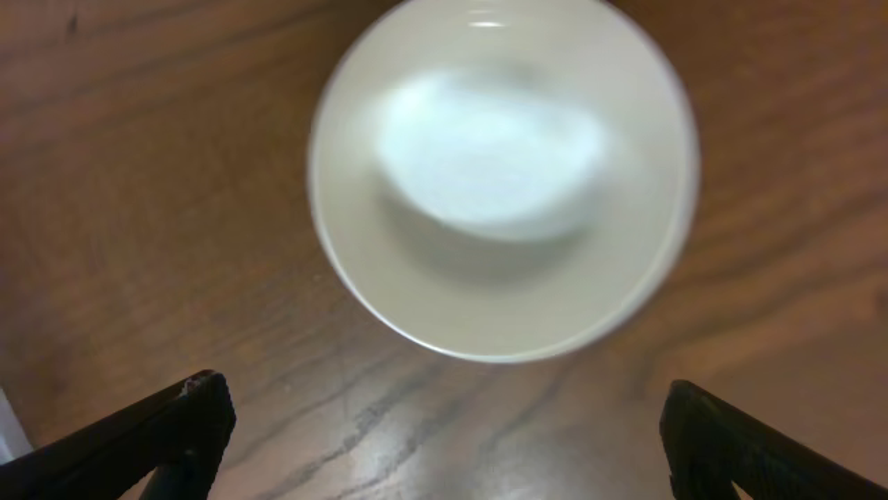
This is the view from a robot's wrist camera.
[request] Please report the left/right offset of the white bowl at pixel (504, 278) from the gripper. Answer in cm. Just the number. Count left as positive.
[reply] -2.6
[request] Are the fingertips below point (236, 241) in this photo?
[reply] yes
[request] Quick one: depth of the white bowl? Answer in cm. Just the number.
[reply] 18.3
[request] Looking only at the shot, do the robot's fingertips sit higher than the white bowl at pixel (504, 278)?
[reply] no
